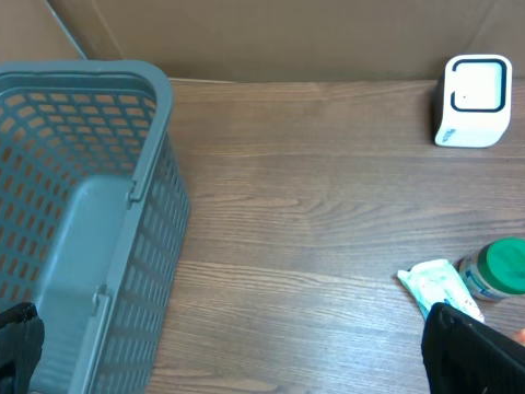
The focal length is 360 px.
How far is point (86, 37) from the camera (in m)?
0.768
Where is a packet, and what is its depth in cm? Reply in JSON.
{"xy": [431, 280], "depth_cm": 48.7}
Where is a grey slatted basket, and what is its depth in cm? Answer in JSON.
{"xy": [37, 218], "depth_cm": 59.0}
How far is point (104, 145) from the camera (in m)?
0.570
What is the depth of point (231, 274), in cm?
57.1
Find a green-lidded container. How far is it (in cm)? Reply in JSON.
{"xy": [506, 271], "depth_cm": 41.9}
